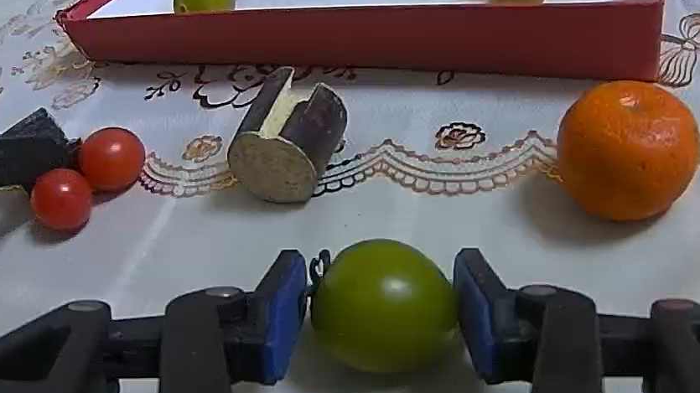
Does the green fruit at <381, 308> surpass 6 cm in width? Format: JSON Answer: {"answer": false}
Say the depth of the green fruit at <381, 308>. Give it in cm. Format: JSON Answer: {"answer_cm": 12.3}
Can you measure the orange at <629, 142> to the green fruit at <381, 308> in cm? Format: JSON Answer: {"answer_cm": 8.7}
